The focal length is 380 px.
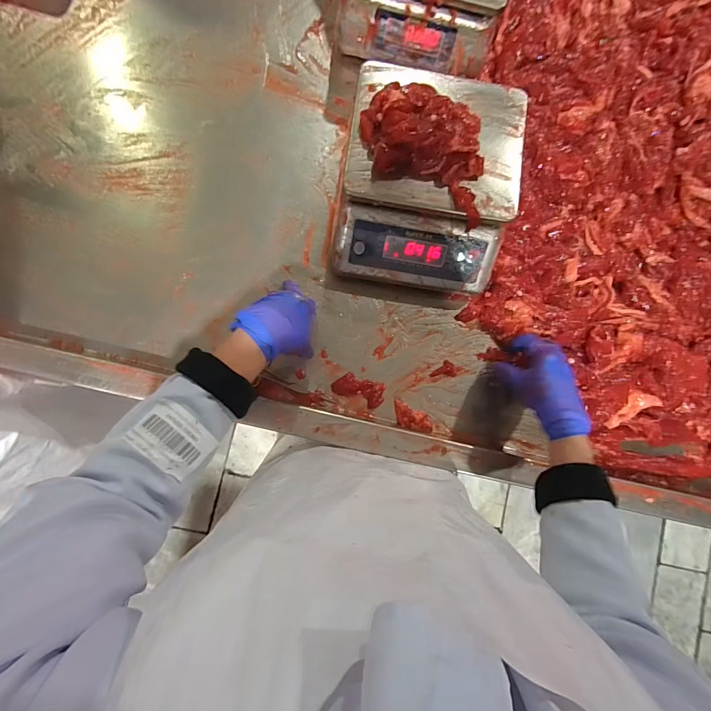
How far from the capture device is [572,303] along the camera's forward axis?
0.54 meters

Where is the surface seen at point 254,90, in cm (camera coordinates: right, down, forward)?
(-15.8, -41.3, 58.9)

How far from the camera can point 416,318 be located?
0.57 metres

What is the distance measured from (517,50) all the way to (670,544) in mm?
1661

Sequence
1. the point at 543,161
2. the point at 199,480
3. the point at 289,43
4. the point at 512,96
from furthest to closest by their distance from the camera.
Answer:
1. the point at 199,480
2. the point at 289,43
3. the point at 543,161
4. the point at 512,96

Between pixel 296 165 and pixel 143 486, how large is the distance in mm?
486

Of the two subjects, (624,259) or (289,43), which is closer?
(624,259)

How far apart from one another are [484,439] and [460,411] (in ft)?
0.18

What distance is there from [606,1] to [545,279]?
41.7 centimetres

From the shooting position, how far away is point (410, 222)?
49.9cm

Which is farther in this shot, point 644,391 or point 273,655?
point 644,391

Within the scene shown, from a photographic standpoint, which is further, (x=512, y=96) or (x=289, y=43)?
(x=289, y=43)

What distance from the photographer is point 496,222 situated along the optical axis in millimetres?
495

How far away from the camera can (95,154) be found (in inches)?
21.81

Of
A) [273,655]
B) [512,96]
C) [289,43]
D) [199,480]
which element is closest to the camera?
[273,655]

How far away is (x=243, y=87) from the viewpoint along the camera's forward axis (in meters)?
0.59

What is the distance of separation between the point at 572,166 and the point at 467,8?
25.8 cm

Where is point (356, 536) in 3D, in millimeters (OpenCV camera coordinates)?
(1, 110, 230)

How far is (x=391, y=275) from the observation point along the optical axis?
537 mm

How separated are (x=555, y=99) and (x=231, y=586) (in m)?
0.70

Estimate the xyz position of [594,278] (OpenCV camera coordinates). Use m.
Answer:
(0.341, -0.111, 0.541)

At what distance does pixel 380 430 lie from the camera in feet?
1.66

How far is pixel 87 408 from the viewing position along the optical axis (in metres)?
0.60
